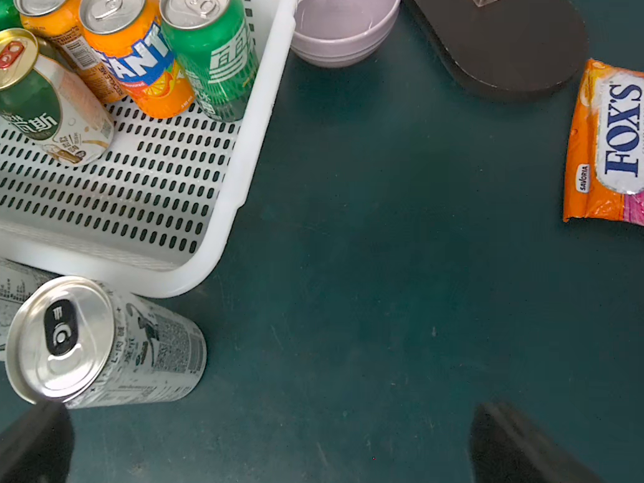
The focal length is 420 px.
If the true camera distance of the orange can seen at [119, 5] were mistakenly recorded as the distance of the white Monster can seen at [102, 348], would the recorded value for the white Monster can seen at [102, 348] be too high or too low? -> too high
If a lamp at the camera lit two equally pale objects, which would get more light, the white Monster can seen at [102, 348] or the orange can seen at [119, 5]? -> the white Monster can
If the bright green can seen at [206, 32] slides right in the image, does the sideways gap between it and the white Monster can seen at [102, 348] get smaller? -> no
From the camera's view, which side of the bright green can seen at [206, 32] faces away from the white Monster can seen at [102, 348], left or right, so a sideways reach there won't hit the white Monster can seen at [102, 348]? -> right
